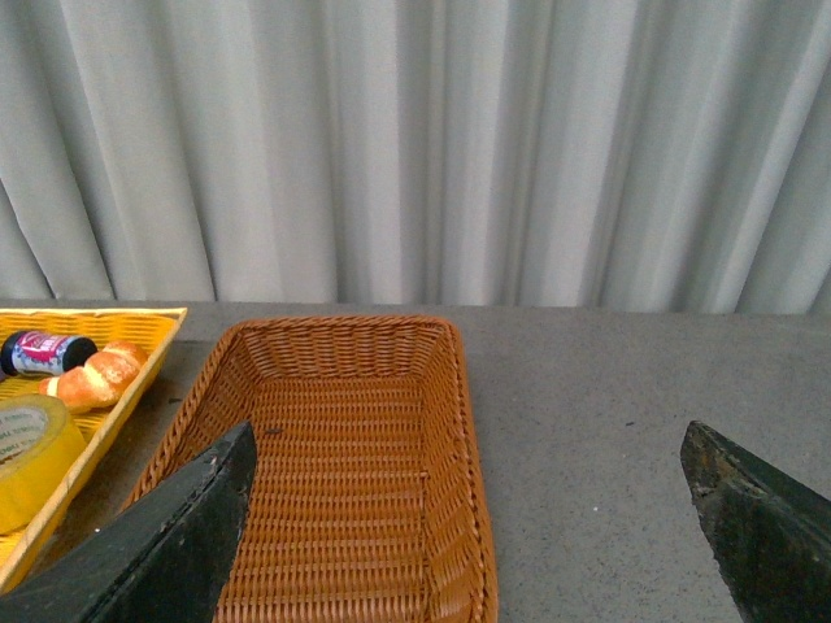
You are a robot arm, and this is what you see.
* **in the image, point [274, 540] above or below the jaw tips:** below
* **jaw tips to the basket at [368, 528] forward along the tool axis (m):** 0.180
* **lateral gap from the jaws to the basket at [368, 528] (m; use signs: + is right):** -0.045
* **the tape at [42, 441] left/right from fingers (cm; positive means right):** -29.6
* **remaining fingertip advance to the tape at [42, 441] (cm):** 21.5
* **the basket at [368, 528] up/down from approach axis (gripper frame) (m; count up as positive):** -0.262
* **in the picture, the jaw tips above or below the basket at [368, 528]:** above
